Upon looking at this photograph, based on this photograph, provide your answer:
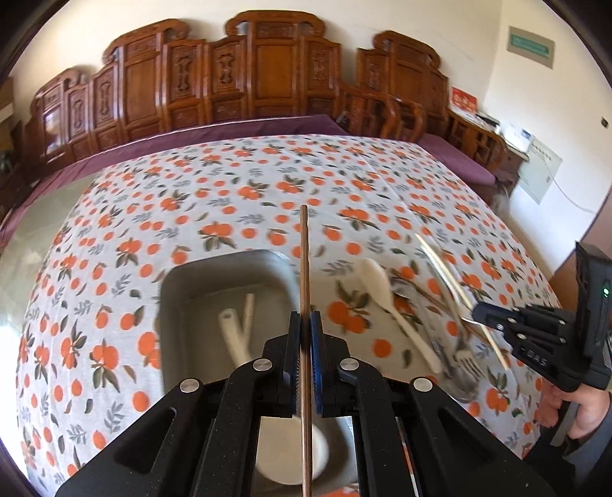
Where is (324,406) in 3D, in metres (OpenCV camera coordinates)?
(0.006, 0.047, 0.064)

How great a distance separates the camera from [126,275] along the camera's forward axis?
0.242 metres

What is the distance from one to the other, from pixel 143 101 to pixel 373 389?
4.610ft

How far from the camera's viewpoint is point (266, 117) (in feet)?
3.407

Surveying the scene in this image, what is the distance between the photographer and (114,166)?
1.465ft

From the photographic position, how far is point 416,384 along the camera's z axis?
0.217ft

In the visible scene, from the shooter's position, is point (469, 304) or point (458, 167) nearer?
point (469, 304)

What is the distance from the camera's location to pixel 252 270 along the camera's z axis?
23.2 cm

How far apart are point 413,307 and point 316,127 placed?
95.8cm

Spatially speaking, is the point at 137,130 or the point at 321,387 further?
the point at 137,130

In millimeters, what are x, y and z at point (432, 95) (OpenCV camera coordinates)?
(824, -1073, 1090)

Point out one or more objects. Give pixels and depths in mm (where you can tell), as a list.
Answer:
- dark brown chopstick (304,267)
- grey metal container (168,305): 186 mm

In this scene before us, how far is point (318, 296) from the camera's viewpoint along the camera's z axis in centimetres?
25.4

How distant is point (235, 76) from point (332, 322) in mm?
1215

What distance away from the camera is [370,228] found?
33.9 centimetres

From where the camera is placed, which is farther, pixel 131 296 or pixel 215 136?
pixel 215 136

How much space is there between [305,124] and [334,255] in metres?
0.911

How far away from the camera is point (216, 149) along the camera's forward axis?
48.7 centimetres
